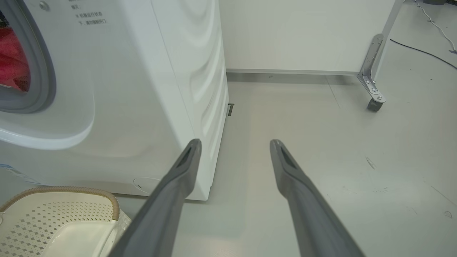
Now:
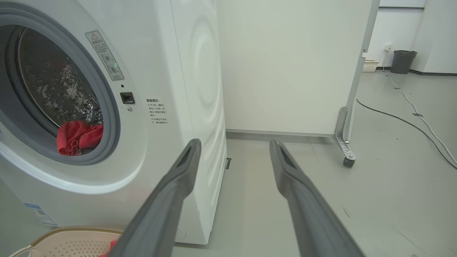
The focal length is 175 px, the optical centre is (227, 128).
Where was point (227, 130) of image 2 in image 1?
[227, 70]
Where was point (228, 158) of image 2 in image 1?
[230, 104]
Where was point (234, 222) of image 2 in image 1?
[238, 175]
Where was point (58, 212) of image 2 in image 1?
[33, 171]
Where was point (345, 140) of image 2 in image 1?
[372, 79]
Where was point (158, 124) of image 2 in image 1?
[91, 25]
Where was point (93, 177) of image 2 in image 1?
[49, 129]
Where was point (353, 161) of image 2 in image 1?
[381, 104]
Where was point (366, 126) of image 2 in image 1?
[395, 64]
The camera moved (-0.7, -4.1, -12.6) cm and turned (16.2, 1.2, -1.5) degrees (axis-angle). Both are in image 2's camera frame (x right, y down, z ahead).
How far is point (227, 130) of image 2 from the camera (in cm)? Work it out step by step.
Match in image 1: (227, 70)
Lens distortion: small
Corrected for the turn = (227, 70) rotated by (-16.2, -1.2, 1.5) degrees = (224, 121)
Disparity in y = 121 - 130 = -9 px, too small to triangulate
Depth ≈ 95.0 cm
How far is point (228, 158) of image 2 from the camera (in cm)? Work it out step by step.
Match in image 1: (230, 104)
Lens distortion: small
Corrected for the turn = (230, 104) rotated by (-16.2, -1.2, 1.5) degrees = (226, 154)
Disparity in y = 154 - 158 = -4 px, too small to triangulate
Depth ≈ 84.7 cm
